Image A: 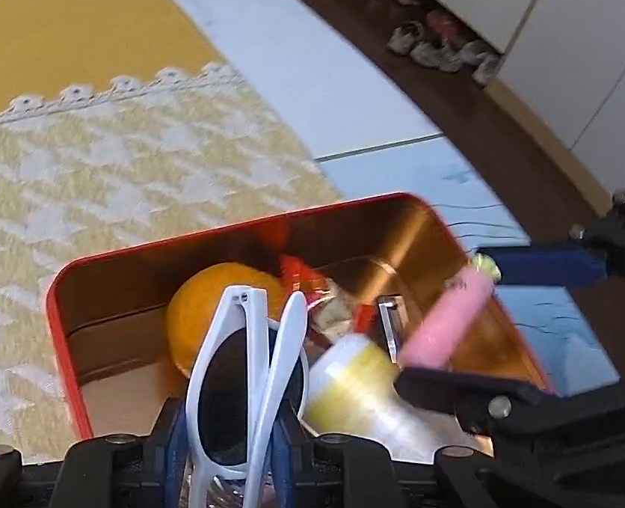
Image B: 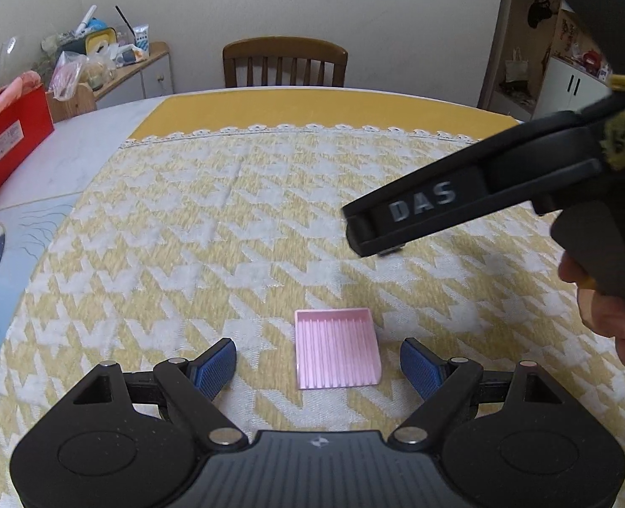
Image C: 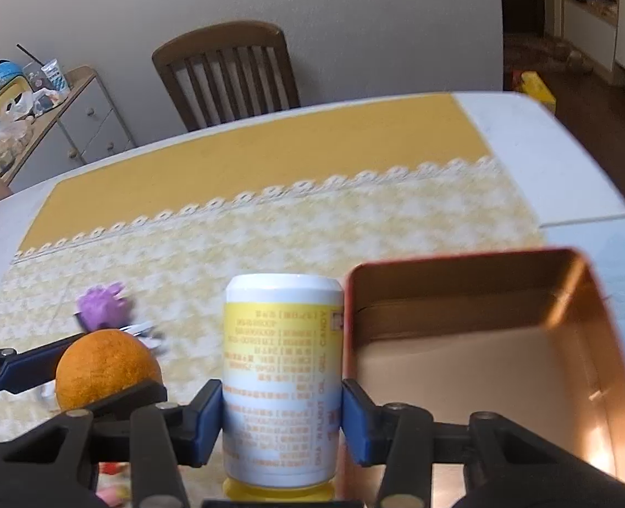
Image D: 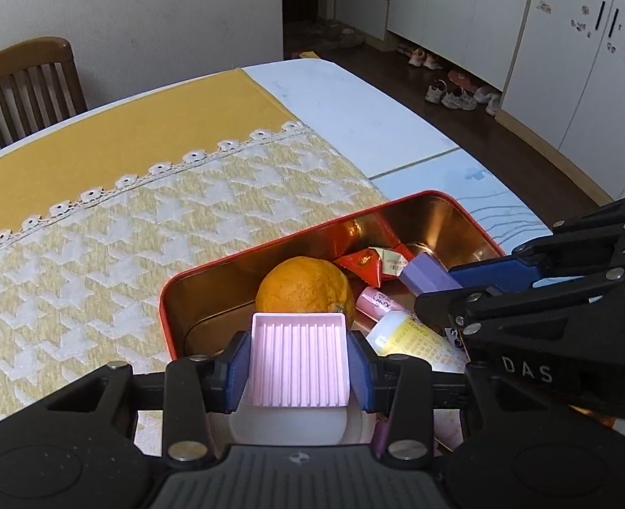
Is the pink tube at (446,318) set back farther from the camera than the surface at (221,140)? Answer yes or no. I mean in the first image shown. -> No.
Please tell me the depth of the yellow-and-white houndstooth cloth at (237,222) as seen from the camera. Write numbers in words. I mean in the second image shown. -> Twenty-four centimetres.
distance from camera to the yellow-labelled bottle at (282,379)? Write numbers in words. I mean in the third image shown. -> Eleven centimetres.
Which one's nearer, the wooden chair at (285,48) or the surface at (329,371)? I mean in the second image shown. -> The surface at (329,371).
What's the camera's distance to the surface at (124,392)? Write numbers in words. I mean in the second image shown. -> Seven centimetres.
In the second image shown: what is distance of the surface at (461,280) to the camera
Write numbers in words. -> Twenty centimetres.
